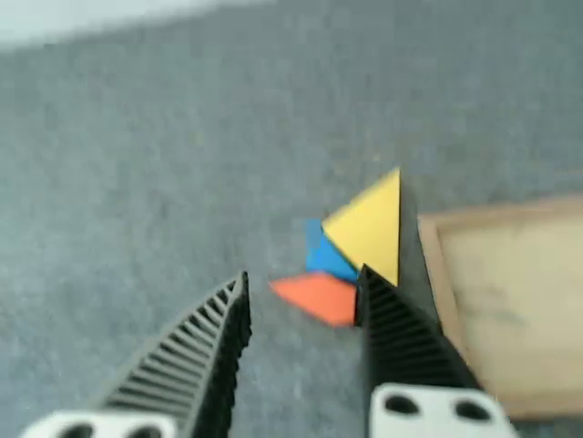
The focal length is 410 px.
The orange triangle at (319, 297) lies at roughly 22.6 centimetres from the camera.
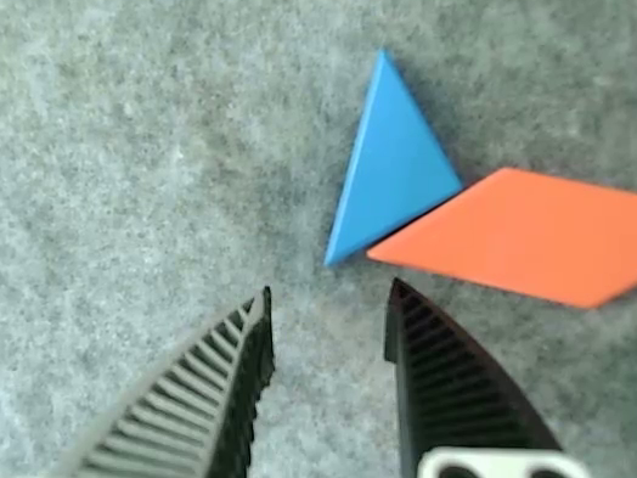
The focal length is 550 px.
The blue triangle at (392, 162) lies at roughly 11.3 centimetres from the camera.
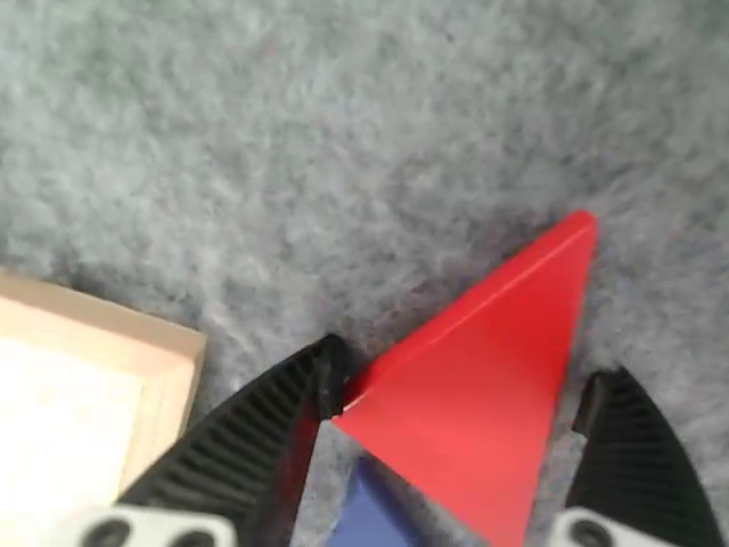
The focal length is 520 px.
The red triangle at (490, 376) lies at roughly 11.4 centimetres from the camera.
